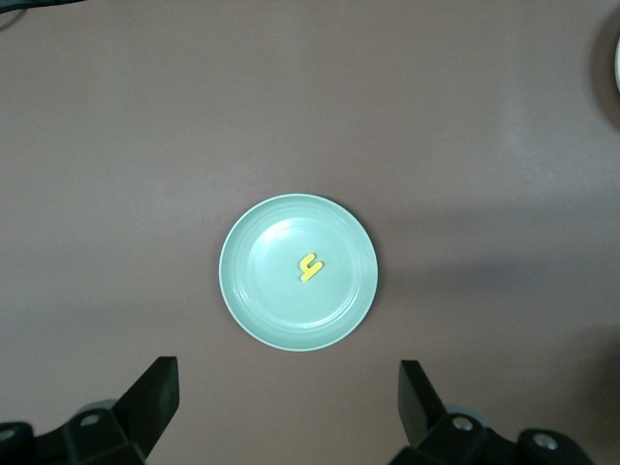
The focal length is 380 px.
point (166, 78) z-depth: 0.49 metres
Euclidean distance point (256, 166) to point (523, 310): 0.39 metres
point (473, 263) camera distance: 0.48 metres
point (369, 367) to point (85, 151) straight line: 0.48 metres
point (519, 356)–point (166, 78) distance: 0.59 metres
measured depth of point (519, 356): 0.49 metres
